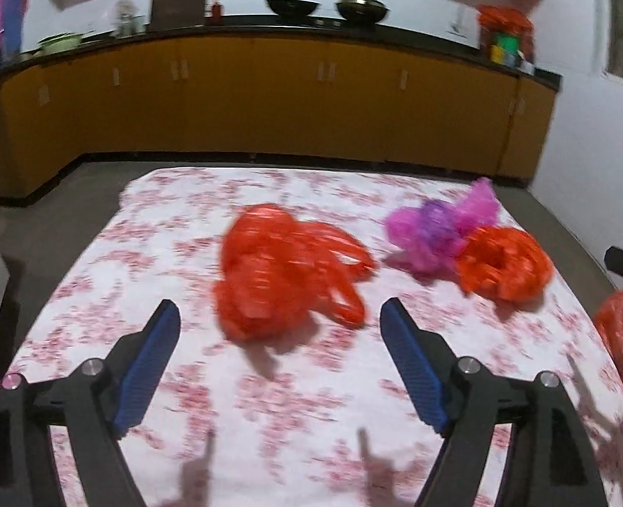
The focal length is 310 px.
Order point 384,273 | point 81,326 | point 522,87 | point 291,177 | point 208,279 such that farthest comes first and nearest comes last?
point 522,87
point 291,177
point 384,273
point 208,279
point 81,326

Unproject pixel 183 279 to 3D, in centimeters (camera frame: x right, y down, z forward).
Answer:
(-10.9, 2.4, 24.9)

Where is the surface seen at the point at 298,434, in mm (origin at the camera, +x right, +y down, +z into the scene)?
(-5, 106, 160)

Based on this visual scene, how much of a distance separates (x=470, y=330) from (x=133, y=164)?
1874mm

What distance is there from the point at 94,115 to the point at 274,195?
5.628ft

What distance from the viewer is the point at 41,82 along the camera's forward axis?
3.156ft

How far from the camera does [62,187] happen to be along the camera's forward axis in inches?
51.24

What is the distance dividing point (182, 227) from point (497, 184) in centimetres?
207.3

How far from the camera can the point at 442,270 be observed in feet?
0.949

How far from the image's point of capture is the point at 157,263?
0.261 meters

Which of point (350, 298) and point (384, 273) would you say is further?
point (384, 273)

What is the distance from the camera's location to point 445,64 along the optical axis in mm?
1306

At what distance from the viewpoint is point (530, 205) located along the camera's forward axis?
161.0cm

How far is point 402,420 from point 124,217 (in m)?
0.342

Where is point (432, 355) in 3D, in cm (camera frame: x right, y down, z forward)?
(3.6, 3.1, 8.5)

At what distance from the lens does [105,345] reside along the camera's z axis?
0.184m

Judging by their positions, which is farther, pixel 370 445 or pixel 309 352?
pixel 309 352

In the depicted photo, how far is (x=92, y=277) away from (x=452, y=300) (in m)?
0.327

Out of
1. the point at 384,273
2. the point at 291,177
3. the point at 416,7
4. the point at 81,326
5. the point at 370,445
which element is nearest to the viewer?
the point at 370,445

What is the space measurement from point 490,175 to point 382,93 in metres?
0.922

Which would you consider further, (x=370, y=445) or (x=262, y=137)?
(x=262, y=137)

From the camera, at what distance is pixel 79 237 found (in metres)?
1.012

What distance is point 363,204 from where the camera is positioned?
37.5 cm
